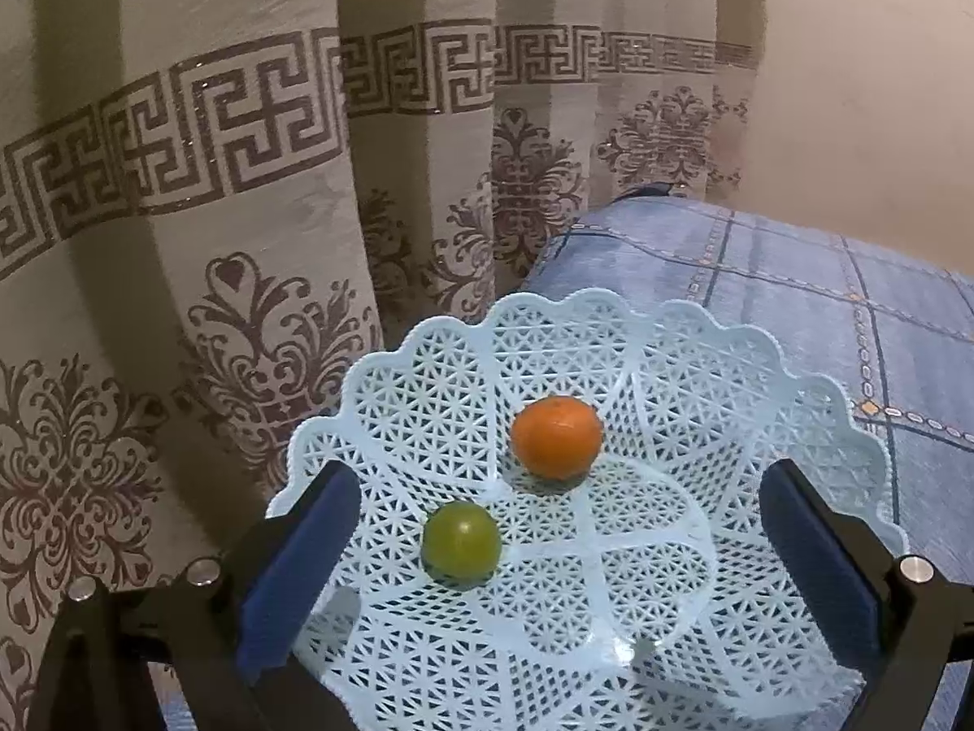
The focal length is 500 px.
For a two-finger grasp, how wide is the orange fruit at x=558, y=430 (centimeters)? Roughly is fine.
4 centimeters
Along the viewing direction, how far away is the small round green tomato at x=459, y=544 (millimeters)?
166 millimeters
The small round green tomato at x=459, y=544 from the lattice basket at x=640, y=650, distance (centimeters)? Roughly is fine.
8 centimeters
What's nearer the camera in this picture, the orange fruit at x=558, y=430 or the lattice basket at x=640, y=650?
the lattice basket
